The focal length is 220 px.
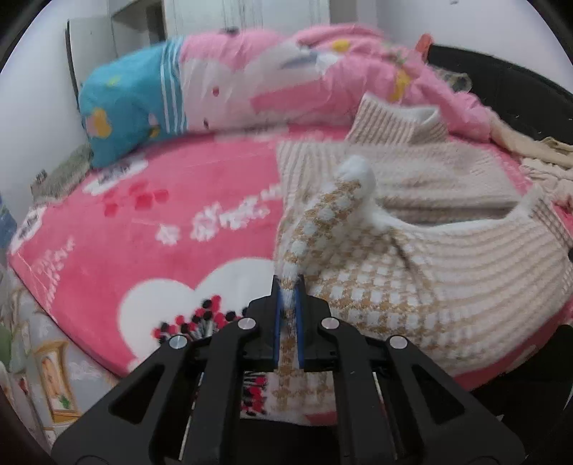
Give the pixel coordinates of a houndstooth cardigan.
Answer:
(411, 258)

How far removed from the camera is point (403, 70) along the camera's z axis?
433 millimetres

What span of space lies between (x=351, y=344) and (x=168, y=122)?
0.657 metres

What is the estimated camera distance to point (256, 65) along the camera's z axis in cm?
40.3

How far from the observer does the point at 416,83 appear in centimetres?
43.7

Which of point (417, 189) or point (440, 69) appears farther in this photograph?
point (440, 69)

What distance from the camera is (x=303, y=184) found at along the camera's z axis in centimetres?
26.7

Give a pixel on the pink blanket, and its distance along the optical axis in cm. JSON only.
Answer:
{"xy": [150, 229], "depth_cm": 27.9}

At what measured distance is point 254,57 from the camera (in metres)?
0.394

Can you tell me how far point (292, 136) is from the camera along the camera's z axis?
48.5cm

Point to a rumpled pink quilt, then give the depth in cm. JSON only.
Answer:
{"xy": [286, 82], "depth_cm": 42.6}

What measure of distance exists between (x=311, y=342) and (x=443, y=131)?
0.487 meters

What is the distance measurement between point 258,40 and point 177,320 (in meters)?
0.574

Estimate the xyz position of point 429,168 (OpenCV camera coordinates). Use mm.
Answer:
(213, -89, 272)

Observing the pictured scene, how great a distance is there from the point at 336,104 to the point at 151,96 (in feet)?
1.601

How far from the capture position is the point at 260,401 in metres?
0.146

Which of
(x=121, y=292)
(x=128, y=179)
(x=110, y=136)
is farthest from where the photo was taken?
(x=110, y=136)

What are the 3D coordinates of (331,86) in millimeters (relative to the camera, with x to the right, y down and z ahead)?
(103, -329, 430)

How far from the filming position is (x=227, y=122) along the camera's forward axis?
1.673 ft

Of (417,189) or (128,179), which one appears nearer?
(417,189)
